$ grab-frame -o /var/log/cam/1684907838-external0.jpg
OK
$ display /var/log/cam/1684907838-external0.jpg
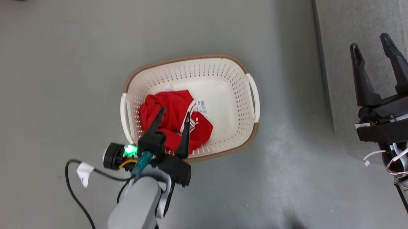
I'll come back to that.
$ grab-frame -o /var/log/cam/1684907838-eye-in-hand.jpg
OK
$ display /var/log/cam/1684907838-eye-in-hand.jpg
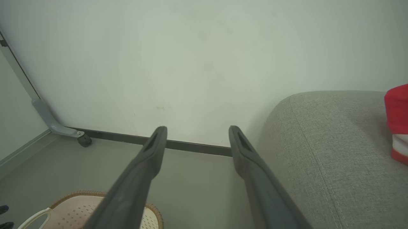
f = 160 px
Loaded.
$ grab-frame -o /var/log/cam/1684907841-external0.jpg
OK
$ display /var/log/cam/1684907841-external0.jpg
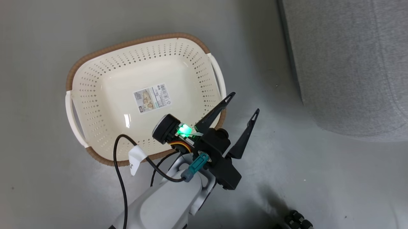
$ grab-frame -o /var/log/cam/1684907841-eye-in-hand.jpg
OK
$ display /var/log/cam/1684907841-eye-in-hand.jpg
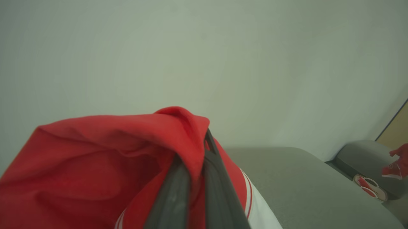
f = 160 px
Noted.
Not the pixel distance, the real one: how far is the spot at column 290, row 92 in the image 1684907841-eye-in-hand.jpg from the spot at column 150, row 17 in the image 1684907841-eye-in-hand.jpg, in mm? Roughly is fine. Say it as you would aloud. four hundred seventy-five millimetres
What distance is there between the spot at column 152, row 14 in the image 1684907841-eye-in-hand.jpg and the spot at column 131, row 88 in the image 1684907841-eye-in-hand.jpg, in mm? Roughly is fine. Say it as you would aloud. one hundred fifty-six millimetres
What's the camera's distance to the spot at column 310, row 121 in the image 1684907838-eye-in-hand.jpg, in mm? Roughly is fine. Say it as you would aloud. two hundred sixty-nine millimetres
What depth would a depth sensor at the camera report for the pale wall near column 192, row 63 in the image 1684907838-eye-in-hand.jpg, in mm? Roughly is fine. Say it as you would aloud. four hundred sixty-one millimetres
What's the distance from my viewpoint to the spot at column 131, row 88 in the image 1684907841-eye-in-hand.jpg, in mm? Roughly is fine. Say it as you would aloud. three hundred fifty millimetres
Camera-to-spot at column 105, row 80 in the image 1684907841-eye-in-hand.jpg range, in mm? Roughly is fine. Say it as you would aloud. three hundred twenty-four millimetres
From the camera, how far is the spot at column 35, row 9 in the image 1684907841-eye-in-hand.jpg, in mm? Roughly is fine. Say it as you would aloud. two hundred twenty-three millimetres
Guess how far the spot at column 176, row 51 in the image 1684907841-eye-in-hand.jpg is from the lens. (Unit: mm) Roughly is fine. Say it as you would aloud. three hundred forty-four millimetres
